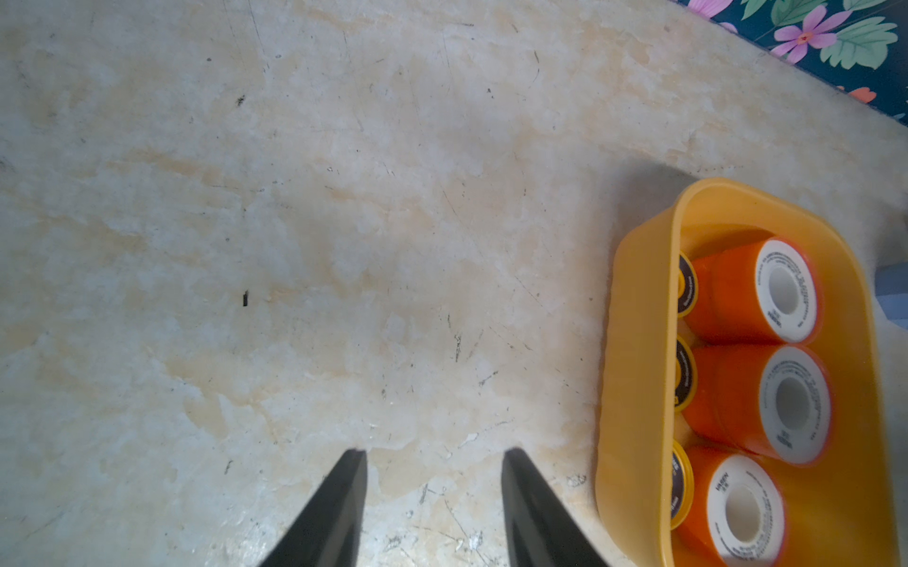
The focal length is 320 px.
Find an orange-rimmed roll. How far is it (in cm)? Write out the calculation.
Pixel: (761, 300)
Endpoints: (753, 243), (754, 342)
Size in the image = √((754 - 753)² + (342 - 243)²) = 99 px
True size ≈ 6.4 cm
Depth = focal length × true size / size in the image = 320 × 6.4 / 99 = 20.7 cm
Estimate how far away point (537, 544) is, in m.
0.066
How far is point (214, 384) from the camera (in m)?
0.181
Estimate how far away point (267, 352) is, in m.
0.190
